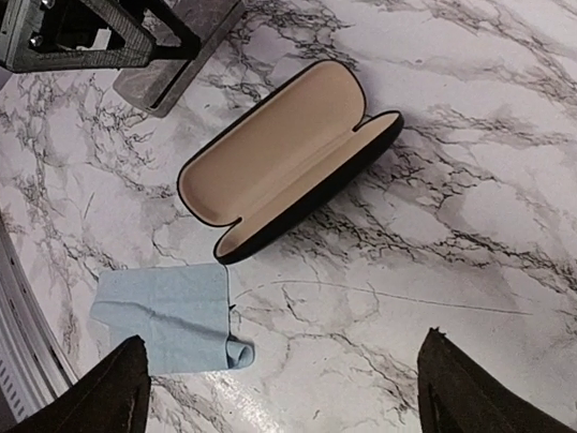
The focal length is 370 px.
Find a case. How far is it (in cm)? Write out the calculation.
Pixel: (286, 157)
Edges: (203, 222), (365, 95)
Size in pixels = sqrt((365 - 203)**2 + (222 - 95)**2) = 206 px
Actual size ~ 15.8 cm
Depth = focal length * actual size / size in pixels = 370 * 15.8 / 206 = 28.4 cm
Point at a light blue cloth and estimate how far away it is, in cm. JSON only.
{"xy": [175, 307], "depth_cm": 27.4}
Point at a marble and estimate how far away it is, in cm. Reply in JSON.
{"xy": [485, 232], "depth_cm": 22.9}
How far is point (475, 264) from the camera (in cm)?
22.3
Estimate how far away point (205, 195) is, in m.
0.271
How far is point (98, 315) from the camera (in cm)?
28.4
